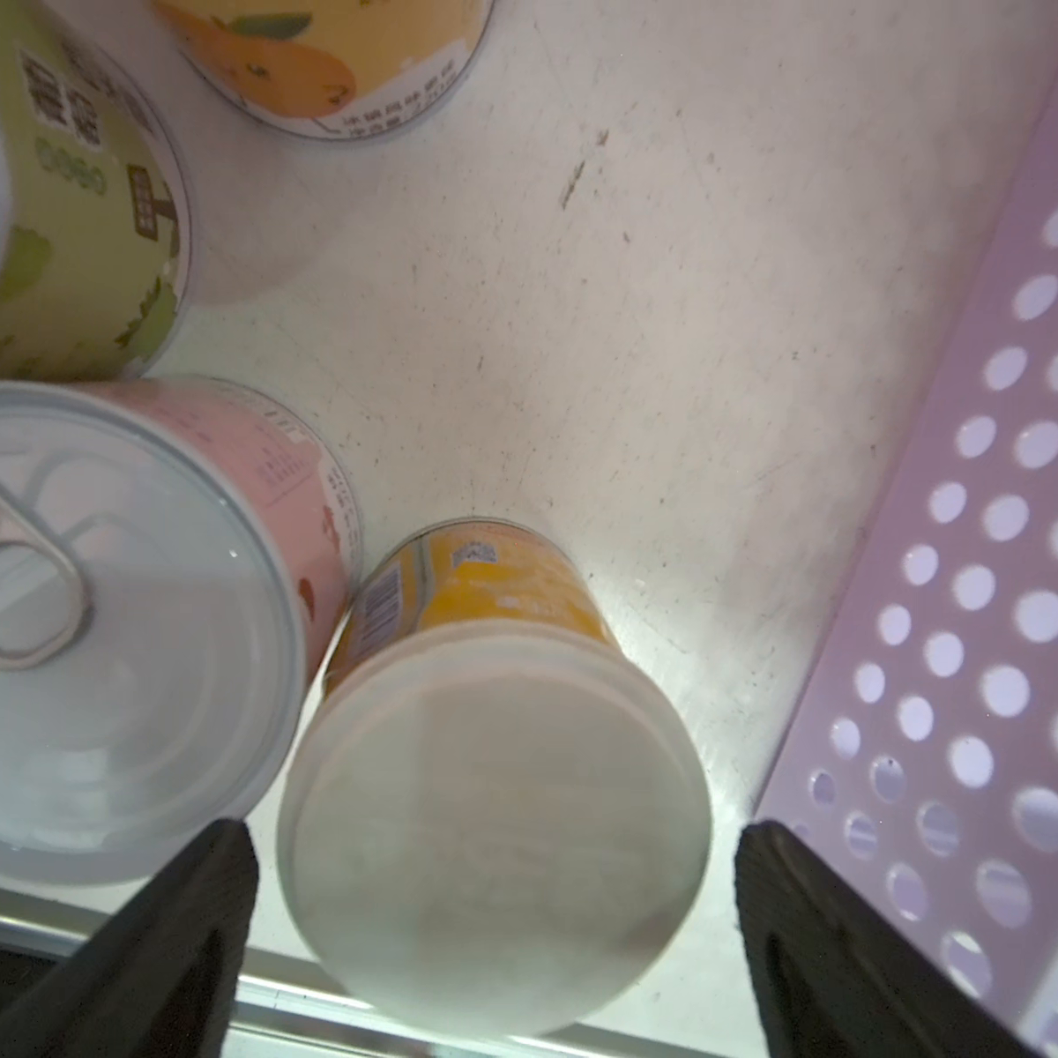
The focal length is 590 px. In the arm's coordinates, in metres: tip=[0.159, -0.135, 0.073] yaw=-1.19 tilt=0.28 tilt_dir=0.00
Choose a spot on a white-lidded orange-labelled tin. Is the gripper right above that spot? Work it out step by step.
White-lidded orange-labelled tin: at (491, 778)
Going straight down, the gripper lands at: (490, 854)
Error right in the picture ≈ -0.001 m
Error up in the picture ≈ 0.017 m
Picture right, in the arm's axes = (cos(yaw), sin(yaw)) = (cos(-1.19), sin(-1.19)) = (0.372, -0.928)
Picture up, in the arm's axes = (-sin(yaw), cos(yaw)) = (0.928, 0.372)
Move = error right × picture right + error up × picture up = -0.001 × (0.372, -0.928) + 0.017 × (0.928, 0.372) = (0.015, 0.007) m
Target = tip + move = (0.159, -0.135) + (0.015, 0.007) = (0.174, -0.128) m
Distance to move = √(0.015² + 0.007²) = 0.017 m
Lined up (within 0.02 m)? 0.017 < 0.02, so yes
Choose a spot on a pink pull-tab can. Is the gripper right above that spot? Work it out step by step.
Pink pull-tab can: at (39, 622)
Going straight down, the gripper lands at: (490, 854)
Error right in the picture ≈ -0.066 m
Error up in the picture ≈ 0.038 m
Picture right, in the arm's axes = (cos(yaw), sin(yaw)) = (cos(-1.19), sin(-1.19)) = (0.372, -0.928)
Picture up, in the arm's axes = (-sin(yaw), cos(yaw)) = (0.928, 0.372)
Move = error right × picture right + error up × picture up = -0.066 × (0.372, -0.928) + 0.038 × (0.928, 0.372) = (0.011, 0.075) m
Target = tip + move = (0.159, -0.135) + (0.011, 0.075) = (0.170, -0.060) m
Distance to move = √(0.011² + 0.075²) = 0.076 m
Lined up (within 0.02 m)? 0.076 ≥ 0.02, so no
